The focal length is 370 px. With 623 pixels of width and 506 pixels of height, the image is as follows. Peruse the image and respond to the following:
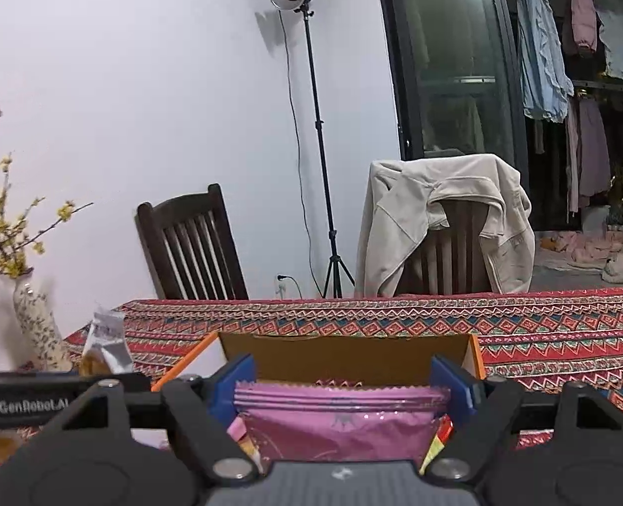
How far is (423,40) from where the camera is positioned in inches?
68.57

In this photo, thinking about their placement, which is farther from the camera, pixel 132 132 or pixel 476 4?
pixel 476 4

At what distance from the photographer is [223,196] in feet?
4.32

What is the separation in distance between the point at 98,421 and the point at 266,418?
5.6 centimetres

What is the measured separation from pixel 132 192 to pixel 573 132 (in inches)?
123.62

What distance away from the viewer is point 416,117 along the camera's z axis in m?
1.84

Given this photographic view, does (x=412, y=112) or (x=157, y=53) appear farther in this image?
(x=412, y=112)

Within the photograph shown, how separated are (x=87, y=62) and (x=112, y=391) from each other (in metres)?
0.99

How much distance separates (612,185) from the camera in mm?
2703

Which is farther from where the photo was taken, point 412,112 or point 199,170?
point 412,112

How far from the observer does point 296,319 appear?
64.9cm

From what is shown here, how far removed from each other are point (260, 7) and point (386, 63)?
733 millimetres

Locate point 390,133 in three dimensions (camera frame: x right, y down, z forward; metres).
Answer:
(0.405, -0.627, 1.839)

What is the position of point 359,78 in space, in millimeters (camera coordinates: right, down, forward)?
(232, -910, 1764)

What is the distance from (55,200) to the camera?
682mm

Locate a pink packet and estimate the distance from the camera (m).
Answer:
[342,421], 0.109 m

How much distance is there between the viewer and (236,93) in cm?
141.4

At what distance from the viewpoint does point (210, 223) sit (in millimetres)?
1233
